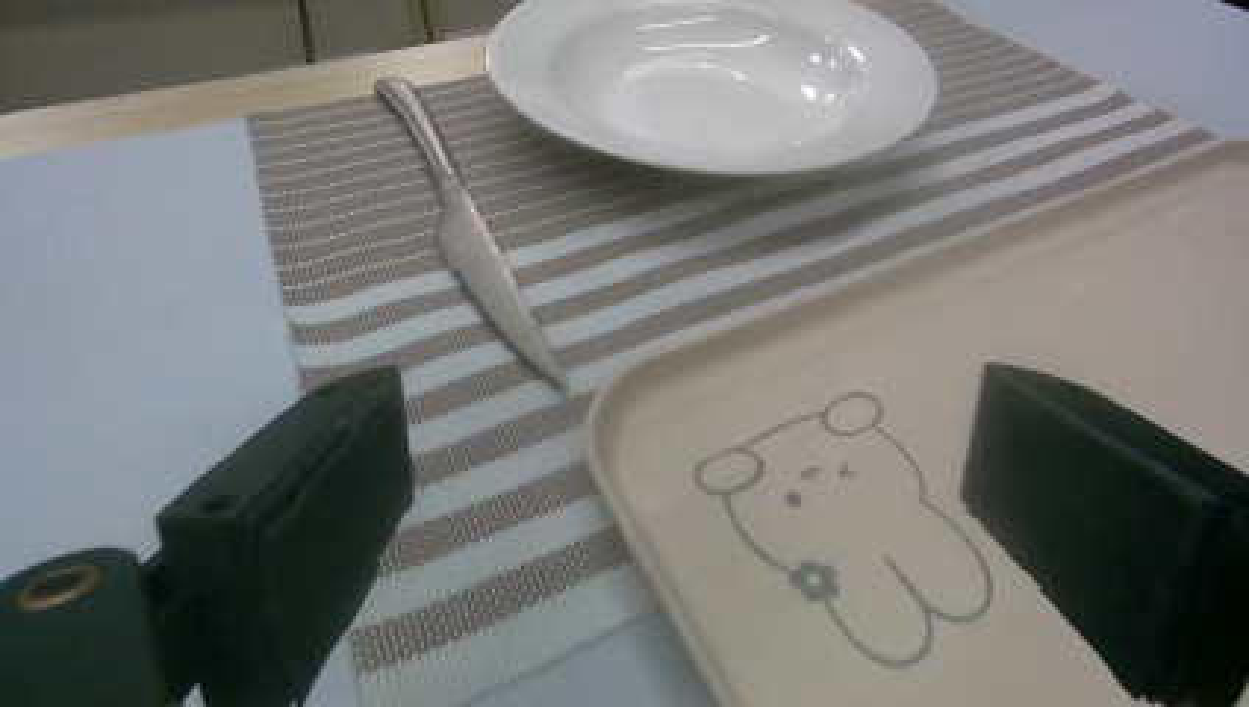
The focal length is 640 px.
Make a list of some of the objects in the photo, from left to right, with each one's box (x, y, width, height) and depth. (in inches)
- striped placemat: [250, 0, 961, 707]; 6.7 in
- silver knife: [374, 77, 192, 309]; 9.8 in
- white plate: [486, 0, 451, 174]; 13.4 in
- beige tray: [589, 144, 660, 563]; 7.3 in

